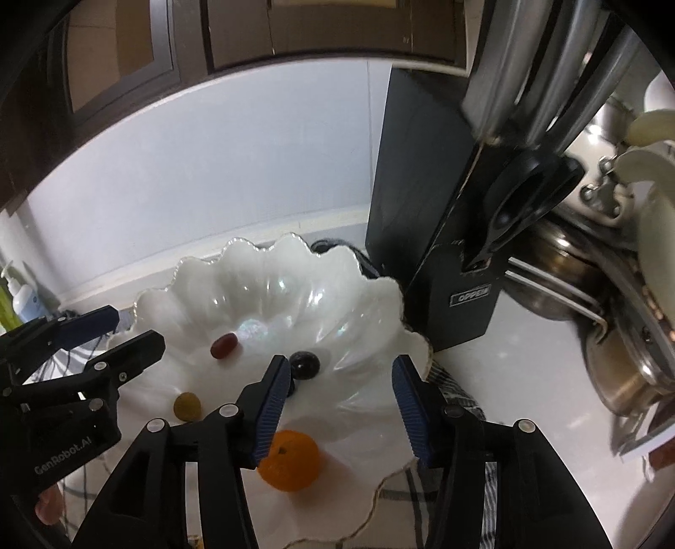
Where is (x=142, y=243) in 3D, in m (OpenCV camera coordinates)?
(-0.268, -0.063, 0.272)

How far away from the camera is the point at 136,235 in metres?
0.261

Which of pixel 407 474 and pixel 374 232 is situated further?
pixel 374 232

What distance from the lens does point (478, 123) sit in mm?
88

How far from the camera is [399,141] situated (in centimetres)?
15.8

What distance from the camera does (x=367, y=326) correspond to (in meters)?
0.218

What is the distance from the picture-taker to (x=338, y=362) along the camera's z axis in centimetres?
22.2

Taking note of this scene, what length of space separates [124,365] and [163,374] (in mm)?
148

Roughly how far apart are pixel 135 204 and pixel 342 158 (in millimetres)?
263

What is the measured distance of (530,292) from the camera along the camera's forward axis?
0.806ft

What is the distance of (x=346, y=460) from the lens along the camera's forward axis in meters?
0.153

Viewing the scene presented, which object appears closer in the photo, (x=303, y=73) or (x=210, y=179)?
(x=303, y=73)

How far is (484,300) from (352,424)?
0.497ft

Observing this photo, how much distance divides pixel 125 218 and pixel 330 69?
30.1 cm

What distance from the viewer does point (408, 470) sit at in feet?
0.531

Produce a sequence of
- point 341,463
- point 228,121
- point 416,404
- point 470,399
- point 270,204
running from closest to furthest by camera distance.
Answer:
point 416,404 < point 341,463 < point 470,399 < point 228,121 < point 270,204

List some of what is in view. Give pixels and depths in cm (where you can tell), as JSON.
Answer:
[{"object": "black knife block", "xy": [434, 220], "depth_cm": 14.2}, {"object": "white scalloped glass bowl", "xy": [261, 275]}, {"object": "soap bottle", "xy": [25, 300]}, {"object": "yellow-green grape", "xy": [187, 406], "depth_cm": 18.6}, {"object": "dark blueberry", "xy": [304, 364], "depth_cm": 20.5}]

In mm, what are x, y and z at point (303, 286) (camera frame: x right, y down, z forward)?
(-38, -4, 259)
